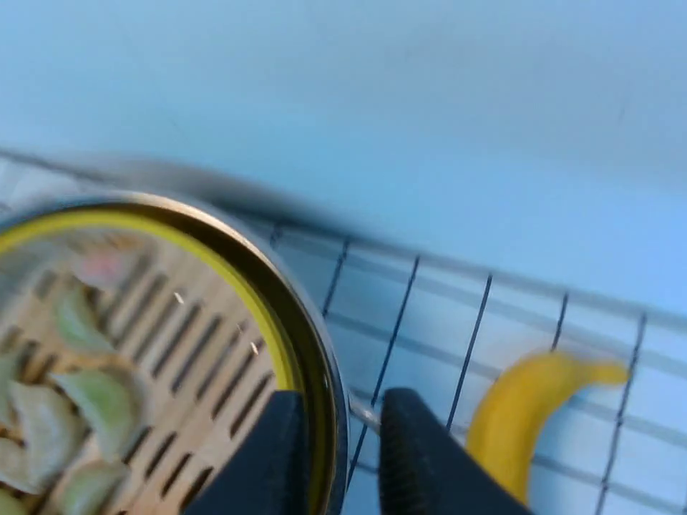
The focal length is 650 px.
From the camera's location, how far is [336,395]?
322mm

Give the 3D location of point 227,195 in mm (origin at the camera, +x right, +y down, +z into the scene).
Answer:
(-78, -41, 431)

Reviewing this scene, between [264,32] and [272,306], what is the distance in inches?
5.02

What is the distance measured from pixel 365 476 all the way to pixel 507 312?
0.133m

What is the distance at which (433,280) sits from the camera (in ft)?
1.365

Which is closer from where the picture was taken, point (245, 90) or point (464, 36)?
point (464, 36)

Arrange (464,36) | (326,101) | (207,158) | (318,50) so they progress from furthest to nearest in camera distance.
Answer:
(207,158)
(326,101)
(318,50)
(464,36)

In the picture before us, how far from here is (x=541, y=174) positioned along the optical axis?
302 millimetres

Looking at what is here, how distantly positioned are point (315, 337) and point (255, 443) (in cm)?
22.9

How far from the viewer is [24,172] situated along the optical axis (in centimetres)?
46.7

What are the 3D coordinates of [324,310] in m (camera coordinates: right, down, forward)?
(-0.012, 0.034, 0.417)

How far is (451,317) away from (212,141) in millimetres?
181

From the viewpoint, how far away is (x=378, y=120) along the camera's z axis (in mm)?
295

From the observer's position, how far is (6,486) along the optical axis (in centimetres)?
33.3

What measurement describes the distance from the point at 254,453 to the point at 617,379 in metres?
0.345

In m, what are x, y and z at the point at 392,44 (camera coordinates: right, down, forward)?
(0.018, -0.078, 0.241)

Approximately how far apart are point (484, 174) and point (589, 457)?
189mm

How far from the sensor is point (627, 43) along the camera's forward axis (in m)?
0.211

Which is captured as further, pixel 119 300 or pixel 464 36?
pixel 119 300

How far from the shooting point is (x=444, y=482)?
0.083 metres

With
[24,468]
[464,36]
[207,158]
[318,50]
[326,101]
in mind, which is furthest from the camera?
[207,158]

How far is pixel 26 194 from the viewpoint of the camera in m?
0.461
